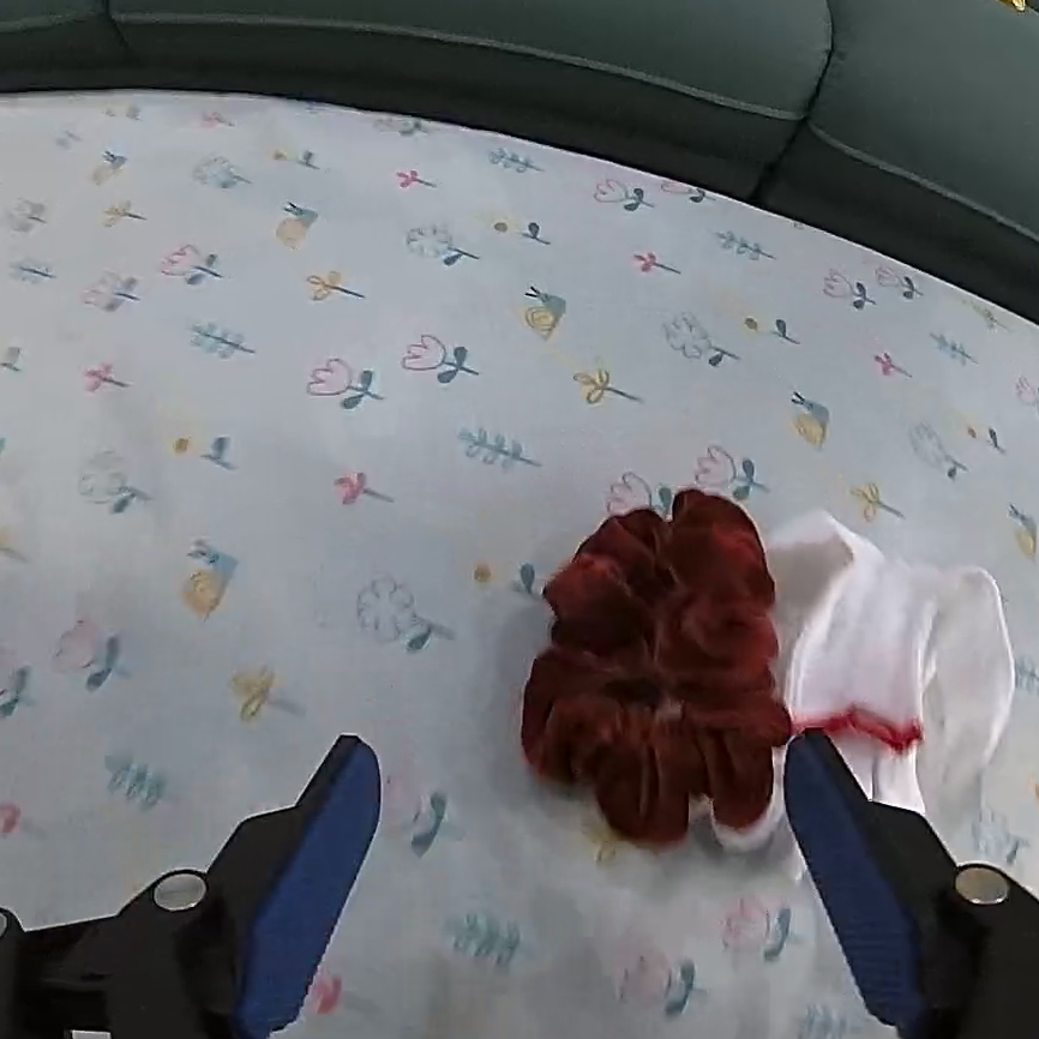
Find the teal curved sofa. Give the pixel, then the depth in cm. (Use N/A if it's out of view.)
<456, 6>, 50.0 centimeters
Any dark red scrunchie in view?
Yes
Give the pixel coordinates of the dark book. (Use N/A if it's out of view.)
N/A
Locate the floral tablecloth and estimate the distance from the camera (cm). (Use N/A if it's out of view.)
<216, 438>, 19.9 centimeters
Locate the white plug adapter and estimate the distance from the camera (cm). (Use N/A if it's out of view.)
N/A
